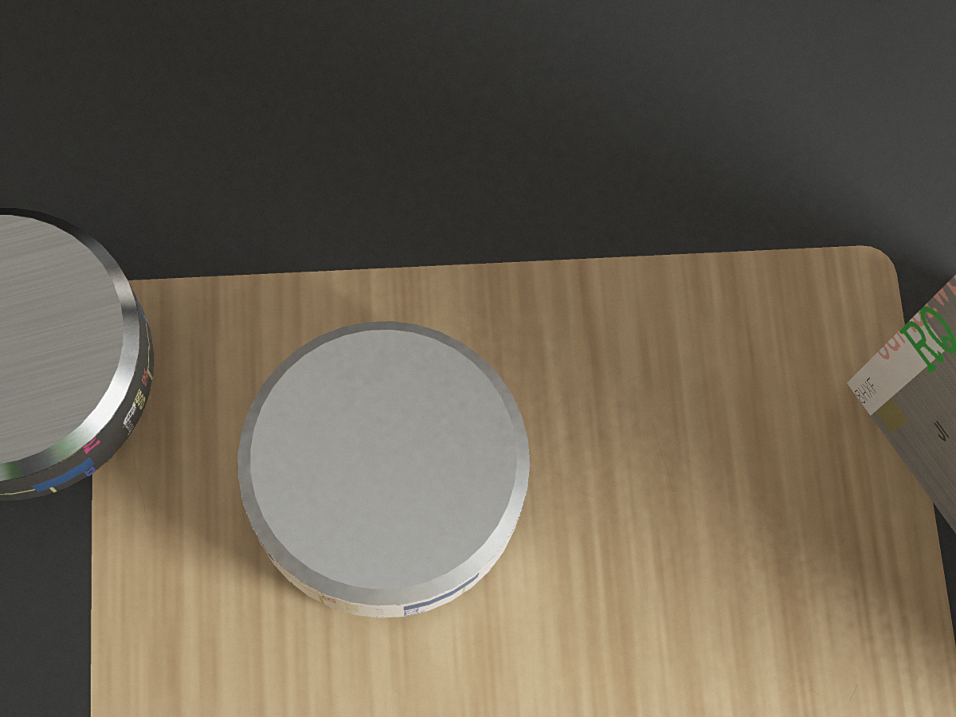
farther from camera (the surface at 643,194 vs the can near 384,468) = The surface at 643,194.
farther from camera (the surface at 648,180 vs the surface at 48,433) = The surface at 648,180.
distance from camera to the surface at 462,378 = 44.2 centimetres.
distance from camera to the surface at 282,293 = 48.4 centimetres.
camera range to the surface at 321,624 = 45.4 centimetres.
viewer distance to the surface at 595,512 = 46.8 centimetres.
